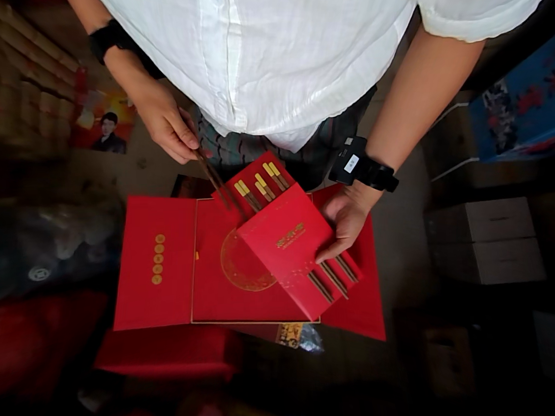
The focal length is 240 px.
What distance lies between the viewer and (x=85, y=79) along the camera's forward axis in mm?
1602

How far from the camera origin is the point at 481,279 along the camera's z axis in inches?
37.38

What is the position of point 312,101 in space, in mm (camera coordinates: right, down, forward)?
(44, -133, 299)

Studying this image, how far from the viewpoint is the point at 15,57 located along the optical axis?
1243 mm

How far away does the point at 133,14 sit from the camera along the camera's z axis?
7.53 inches

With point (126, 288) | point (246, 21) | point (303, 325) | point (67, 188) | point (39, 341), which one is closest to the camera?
point (246, 21)

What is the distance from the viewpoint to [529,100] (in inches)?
30.48

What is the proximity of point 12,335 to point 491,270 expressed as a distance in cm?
177.6

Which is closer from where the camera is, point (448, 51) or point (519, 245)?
point (448, 51)

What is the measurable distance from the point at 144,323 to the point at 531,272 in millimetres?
1370

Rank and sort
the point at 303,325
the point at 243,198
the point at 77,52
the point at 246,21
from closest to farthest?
the point at 246,21 < the point at 243,198 < the point at 303,325 < the point at 77,52

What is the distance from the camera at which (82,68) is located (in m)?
1.592

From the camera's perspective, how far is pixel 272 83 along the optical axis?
245mm

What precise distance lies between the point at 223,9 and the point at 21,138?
1.651m

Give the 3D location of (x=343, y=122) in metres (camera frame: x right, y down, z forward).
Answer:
(0.140, -0.179, 0.505)

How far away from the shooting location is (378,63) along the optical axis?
298 millimetres

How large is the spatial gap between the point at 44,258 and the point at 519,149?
1.800 meters

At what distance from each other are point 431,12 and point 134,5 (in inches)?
11.37

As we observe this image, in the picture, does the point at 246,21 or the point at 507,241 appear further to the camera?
the point at 507,241

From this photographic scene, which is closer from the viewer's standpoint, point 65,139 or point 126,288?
point 126,288

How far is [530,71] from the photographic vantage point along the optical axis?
771 mm

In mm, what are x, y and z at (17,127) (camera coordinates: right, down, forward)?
(-1276, -392, 1174)

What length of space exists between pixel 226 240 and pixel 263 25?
45.2 centimetres
